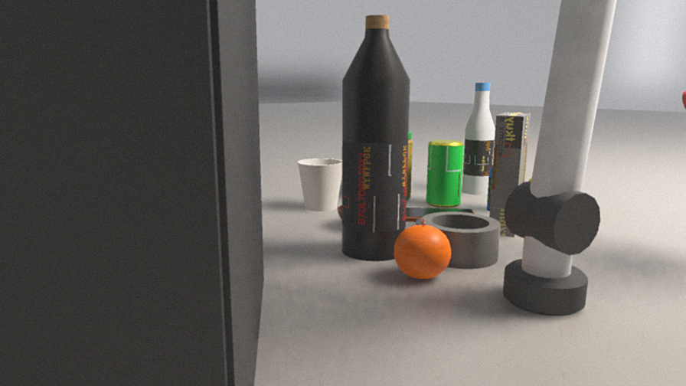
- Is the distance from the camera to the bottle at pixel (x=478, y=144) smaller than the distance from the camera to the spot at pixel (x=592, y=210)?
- no
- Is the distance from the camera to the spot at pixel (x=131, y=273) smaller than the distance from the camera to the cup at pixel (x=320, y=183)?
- yes
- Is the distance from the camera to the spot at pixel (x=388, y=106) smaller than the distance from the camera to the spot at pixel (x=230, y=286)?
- no
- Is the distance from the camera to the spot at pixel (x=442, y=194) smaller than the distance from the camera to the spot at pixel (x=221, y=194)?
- no
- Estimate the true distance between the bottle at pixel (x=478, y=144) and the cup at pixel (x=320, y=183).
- roughly 359 millimetres
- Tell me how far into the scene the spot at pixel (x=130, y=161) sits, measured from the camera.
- roughly 213 millimetres
